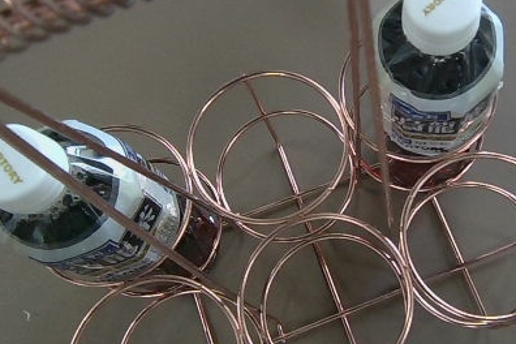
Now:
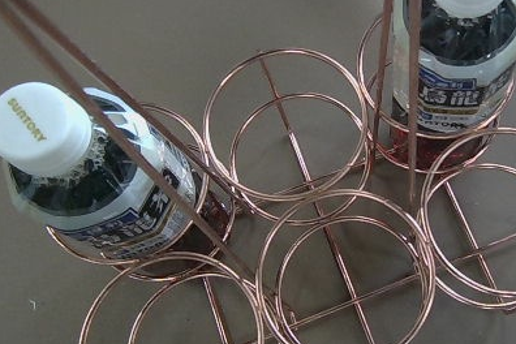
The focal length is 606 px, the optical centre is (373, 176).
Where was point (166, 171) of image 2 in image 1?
[145, 200]
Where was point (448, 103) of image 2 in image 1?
[426, 131]
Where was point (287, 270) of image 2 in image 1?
[273, 285]
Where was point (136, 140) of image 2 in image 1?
[114, 173]
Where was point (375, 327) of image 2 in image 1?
[362, 339]
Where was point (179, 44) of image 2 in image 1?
[170, 57]
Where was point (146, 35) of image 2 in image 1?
[138, 48]
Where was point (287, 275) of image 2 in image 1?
[273, 289]
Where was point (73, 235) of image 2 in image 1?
[55, 266]
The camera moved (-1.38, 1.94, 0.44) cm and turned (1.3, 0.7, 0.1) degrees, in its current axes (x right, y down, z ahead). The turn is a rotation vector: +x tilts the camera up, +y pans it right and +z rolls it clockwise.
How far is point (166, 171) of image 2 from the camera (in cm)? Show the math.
In image 1: (145, 200)
Lens distortion: small
Corrected for the turn = (145, 200) rotated by (-1.3, -0.7, -0.1) degrees = (136, 214)
Parallax in y = 214 - 171 = 43 px
Pixels from centre = 214 - 176 = 38 px
Depth = (focal length * move down - pixels from centre * move ahead) / parallax = (606 * 1.94 - 38 * 0.44) / 43 = (1175.64 - 16.72) / 43 = 1158.92 / 43 = 27.0 cm
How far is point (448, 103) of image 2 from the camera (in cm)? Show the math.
In image 1: (426, 131)
Lens distortion: small
Corrected for the turn = (426, 131) rotated by (-1.3, -0.7, -0.1) degrees = (418, 145)
Parallax in y = 145 - 103 = 42 px
Pixels from centre = 145 - 176 = -31 px
Depth = (focal length * move down - pixels from centre * move ahead) / parallax = (606 * 1.94 - (-31) * 0.44) / 42 = (1175.64 - (-13.64)) / 42 = 1189.28 / 42 = 28.3 cm
